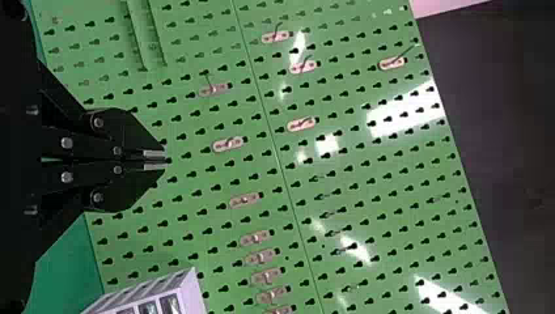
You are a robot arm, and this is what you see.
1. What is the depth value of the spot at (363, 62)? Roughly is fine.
78cm
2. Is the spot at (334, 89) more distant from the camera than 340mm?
yep
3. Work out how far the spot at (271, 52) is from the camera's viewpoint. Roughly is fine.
76cm
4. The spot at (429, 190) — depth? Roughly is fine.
77cm
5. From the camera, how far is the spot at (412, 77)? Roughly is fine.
79cm
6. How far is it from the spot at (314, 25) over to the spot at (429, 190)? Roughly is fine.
55cm
